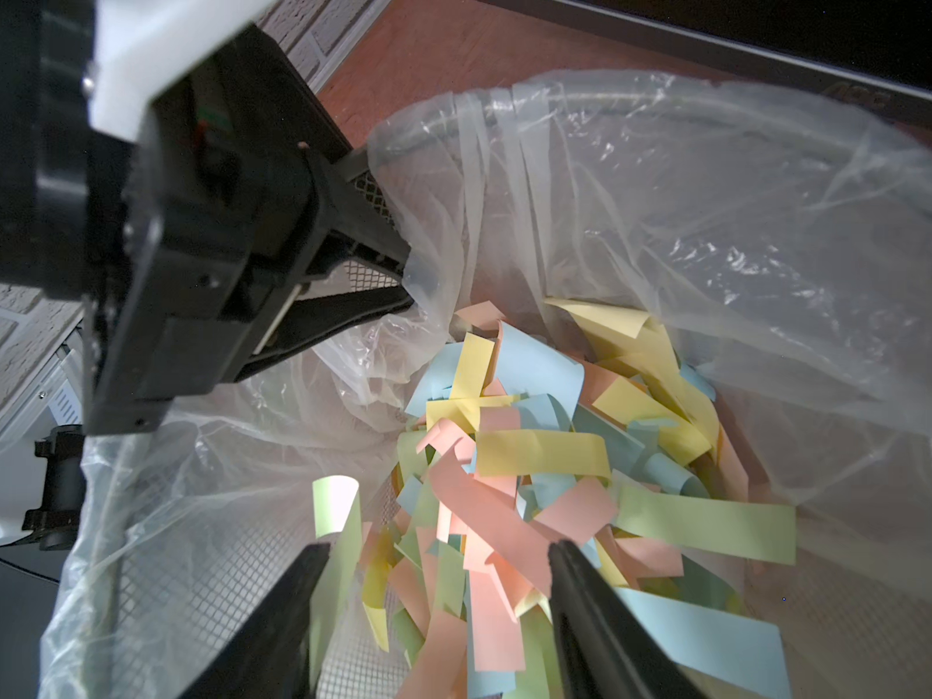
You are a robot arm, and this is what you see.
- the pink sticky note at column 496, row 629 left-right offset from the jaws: Right by 20 mm.
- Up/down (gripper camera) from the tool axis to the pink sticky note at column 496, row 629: Down.
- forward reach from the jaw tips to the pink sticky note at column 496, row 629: 26 mm.
